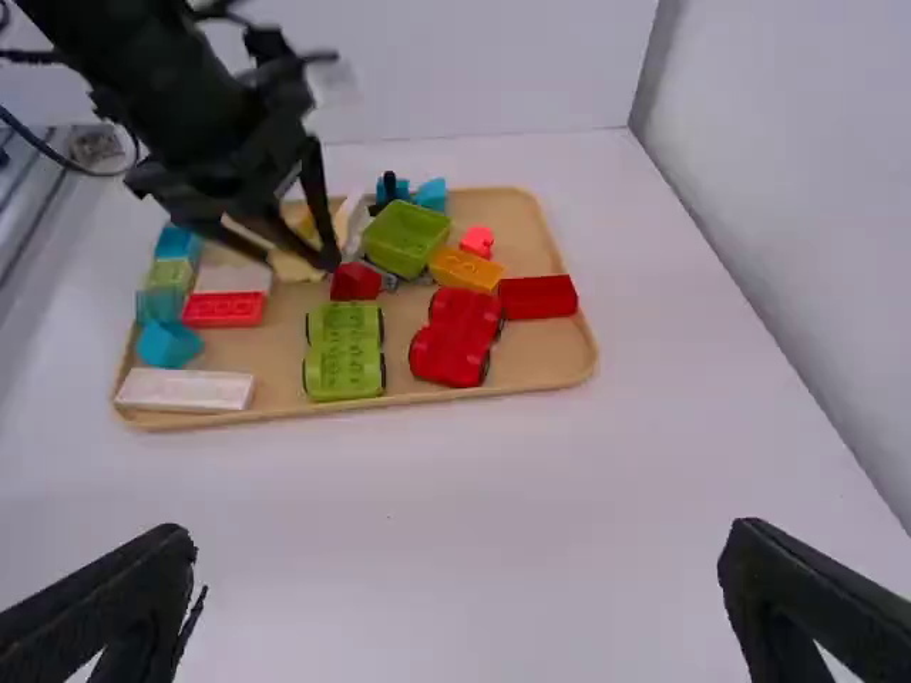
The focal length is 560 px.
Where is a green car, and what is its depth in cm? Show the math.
Position in the image: (343, 369)
Opposite edges: (308, 353), (379, 349)
Apparent size = √((379 − 308)² + (353 − 349)²) = 71 px
Physical size ≈ 5.4 cm
Depth = focal length × physical size ÷ apparent size = 560 × 5.4 ÷ 71 = 42.6 cm
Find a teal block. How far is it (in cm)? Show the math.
Position in the image: (165, 345)
Opposite edges: (165, 368), (173, 323)
Apparent size = √((173 − 165)² + (368 − 323)²) = 46 px
Physical size ≈ 3.7 cm
Depth = focal length × physical size ÷ apparent size = 560 × 3.7 ÷ 46 = 45.0 cm
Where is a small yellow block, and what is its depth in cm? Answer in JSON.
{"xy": [453, 266], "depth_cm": 49.9}
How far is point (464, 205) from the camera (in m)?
0.598
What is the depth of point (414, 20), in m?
0.598
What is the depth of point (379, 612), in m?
0.334
